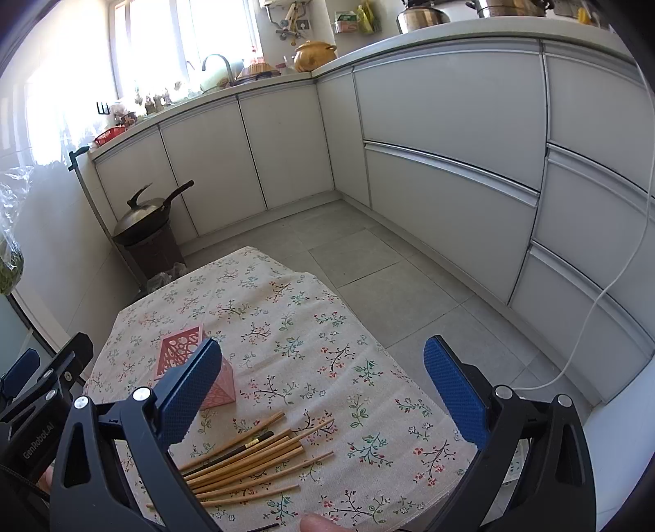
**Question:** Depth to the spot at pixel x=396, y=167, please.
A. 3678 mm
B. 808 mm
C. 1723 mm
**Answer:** B

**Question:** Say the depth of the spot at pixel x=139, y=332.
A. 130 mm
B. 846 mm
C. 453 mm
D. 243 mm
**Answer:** C

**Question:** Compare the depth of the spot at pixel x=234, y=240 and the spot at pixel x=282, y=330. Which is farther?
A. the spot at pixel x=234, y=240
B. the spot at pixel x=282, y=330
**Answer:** A

